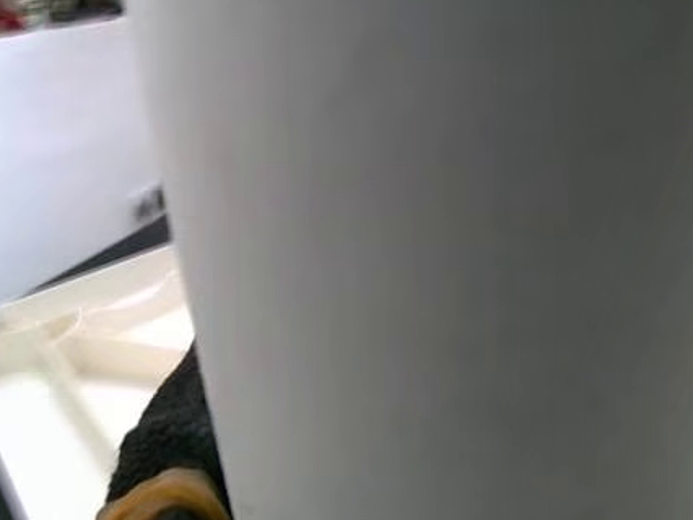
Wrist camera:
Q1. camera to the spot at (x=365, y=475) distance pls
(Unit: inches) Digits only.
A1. 2.3

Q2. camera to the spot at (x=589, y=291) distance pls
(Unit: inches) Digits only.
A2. 1.9

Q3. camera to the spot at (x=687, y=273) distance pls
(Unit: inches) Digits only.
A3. 1.9

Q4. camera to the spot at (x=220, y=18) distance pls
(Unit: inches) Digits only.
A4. 1.8

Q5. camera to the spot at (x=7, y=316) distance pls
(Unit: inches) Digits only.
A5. 18.5

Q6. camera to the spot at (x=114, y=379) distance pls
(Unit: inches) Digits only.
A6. 16.5

